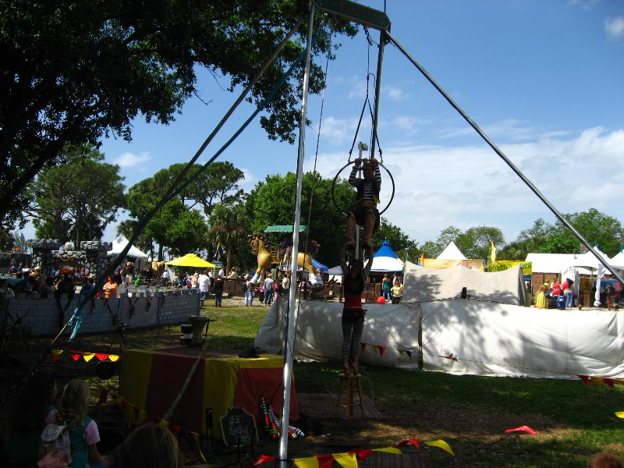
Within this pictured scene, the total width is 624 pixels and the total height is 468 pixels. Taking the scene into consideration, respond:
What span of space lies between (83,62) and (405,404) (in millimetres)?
6558

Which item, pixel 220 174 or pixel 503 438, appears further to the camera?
pixel 220 174

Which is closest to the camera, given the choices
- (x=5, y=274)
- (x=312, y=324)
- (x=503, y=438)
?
(x=503, y=438)

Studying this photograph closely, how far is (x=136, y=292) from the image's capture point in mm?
16812

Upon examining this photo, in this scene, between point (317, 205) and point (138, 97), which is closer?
point (138, 97)

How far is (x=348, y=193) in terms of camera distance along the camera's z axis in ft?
140

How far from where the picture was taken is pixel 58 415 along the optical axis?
3.54 m

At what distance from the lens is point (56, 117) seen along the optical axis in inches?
394

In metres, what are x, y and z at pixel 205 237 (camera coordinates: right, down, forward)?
(-8.99, 0.30, 48.69)

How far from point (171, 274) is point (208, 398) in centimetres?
3145

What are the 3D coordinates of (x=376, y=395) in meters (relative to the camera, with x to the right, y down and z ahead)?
(0.96, 2.40, 8.56)

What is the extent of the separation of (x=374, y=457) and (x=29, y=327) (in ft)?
25.4

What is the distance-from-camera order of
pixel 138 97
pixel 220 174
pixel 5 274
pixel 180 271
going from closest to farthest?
pixel 138 97 → pixel 5 274 → pixel 180 271 → pixel 220 174

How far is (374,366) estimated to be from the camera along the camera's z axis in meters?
11.3

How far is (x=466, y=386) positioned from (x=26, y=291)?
9983 millimetres

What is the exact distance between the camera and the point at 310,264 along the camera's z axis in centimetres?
2722

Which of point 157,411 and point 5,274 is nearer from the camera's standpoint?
point 157,411

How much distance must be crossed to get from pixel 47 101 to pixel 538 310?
933 cm

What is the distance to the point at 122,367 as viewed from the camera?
6938 millimetres

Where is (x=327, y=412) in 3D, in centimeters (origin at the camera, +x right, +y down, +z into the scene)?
(21, 229, 742)

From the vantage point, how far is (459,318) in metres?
10.9

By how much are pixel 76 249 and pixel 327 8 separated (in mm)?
40088

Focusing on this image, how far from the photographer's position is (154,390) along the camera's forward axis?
641cm
